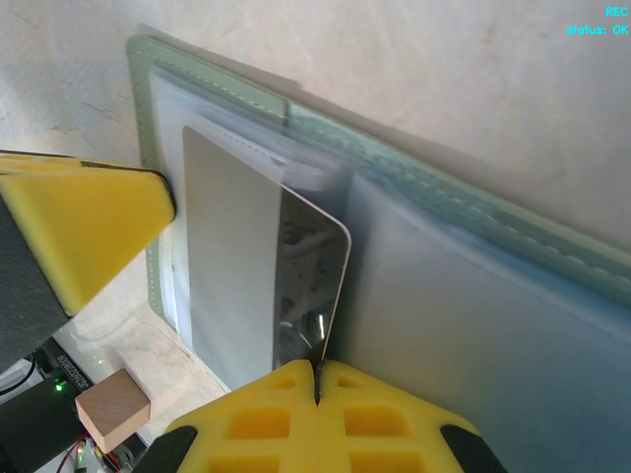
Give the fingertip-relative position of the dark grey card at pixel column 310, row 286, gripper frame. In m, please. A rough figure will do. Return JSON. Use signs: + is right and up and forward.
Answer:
{"right_m": 0.00, "up_m": 0.02, "forward_m": 0.01}
